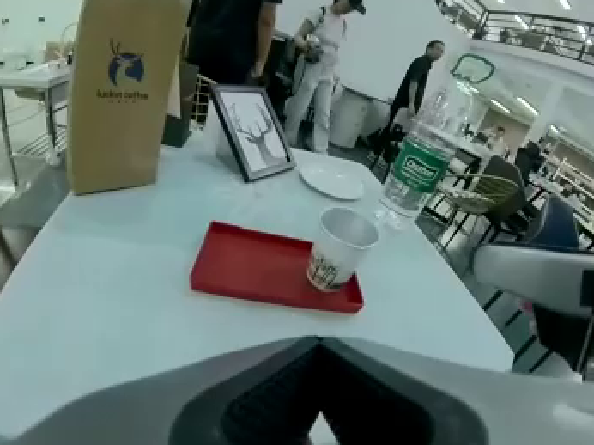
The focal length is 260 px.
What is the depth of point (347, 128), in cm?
320.5
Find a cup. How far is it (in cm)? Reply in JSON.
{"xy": [342, 248], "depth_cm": 26.2}
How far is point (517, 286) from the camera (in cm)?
11.8
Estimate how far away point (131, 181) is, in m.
0.34
